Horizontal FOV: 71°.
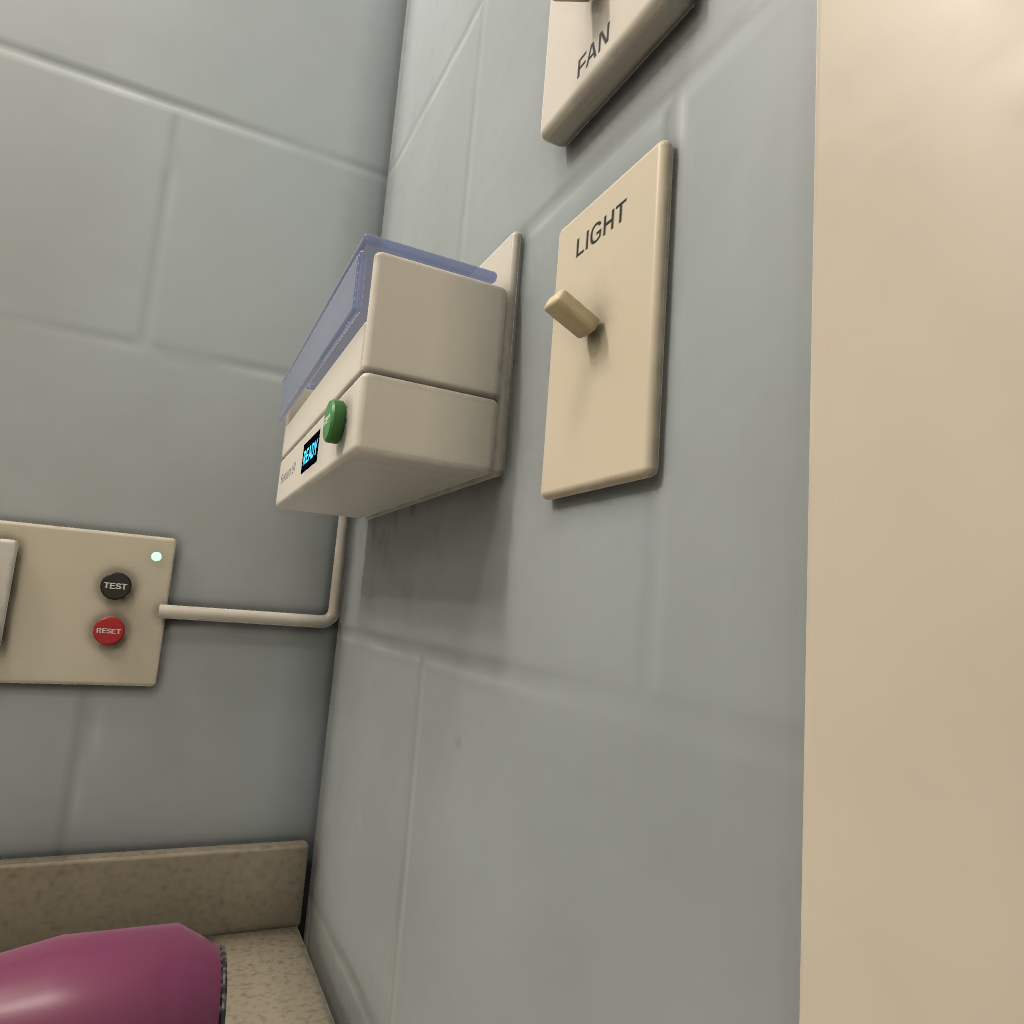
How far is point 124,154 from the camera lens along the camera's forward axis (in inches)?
21.75

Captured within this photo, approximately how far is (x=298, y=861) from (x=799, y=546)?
51.3 centimetres

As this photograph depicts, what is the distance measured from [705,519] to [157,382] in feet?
1.606

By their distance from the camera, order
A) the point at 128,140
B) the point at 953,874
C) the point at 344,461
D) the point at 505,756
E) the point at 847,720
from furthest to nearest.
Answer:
the point at 128,140 > the point at 344,461 > the point at 505,756 > the point at 847,720 > the point at 953,874

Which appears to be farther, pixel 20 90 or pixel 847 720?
pixel 20 90

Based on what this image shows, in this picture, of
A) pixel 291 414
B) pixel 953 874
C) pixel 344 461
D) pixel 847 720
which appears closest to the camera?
pixel 953 874

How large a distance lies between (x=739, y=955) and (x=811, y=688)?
0.074 metres

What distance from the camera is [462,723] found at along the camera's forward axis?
33.2 cm

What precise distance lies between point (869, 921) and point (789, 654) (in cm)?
5.6

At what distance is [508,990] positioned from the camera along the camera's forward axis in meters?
0.261

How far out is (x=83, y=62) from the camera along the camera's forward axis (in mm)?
546

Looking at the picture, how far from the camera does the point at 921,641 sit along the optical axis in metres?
0.123

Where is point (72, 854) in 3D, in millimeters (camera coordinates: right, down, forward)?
(-307, 239, 495)

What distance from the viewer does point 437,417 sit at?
312mm

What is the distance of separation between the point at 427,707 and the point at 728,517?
9.28 inches

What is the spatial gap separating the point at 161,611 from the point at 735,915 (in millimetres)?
472

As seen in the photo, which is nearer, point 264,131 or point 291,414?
point 291,414

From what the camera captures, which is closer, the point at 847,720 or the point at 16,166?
the point at 847,720

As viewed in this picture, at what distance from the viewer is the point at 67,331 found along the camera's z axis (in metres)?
0.524

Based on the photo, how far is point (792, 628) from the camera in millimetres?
166

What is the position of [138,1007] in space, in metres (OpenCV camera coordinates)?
(-0.162, 0.215, 0.308)

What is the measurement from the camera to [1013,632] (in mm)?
110

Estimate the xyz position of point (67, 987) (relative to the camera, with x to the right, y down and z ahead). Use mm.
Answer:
(-191, 204, 304)
